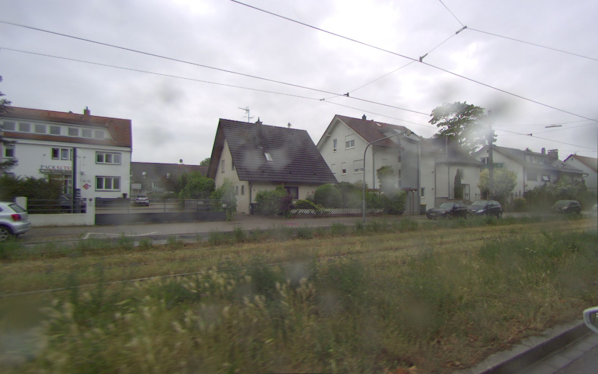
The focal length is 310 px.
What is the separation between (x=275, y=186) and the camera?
26079 millimetres

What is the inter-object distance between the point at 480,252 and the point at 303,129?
3053cm

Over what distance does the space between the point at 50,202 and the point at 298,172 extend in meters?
18.2

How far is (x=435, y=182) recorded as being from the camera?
44895 mm

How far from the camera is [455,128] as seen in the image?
70236 mm

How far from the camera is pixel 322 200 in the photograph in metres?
27.5

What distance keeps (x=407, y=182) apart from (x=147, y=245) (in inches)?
1178

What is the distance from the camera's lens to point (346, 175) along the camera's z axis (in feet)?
120

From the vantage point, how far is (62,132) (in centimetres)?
3650

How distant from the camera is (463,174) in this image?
1814 inches

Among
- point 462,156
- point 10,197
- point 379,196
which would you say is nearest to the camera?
point 10,197

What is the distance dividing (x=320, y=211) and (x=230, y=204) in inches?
279

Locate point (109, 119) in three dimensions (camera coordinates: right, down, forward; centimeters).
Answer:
(-2593, -899, 4136)

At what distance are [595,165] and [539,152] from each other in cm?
2465

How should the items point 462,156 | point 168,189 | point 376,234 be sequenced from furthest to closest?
point 168,189, point 462,156, point 376,234

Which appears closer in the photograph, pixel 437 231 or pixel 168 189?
pixel 437 231

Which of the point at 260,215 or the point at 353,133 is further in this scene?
the point at 353,133

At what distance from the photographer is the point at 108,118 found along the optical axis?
41.5m

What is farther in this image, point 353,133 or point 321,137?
point 321,137

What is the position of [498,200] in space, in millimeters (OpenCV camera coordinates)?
(28245, 1506, 43992)

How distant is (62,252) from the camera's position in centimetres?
795

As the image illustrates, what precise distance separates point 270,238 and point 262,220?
27.9ft

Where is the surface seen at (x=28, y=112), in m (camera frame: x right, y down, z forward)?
(-32.94, -8.89, 37.00)
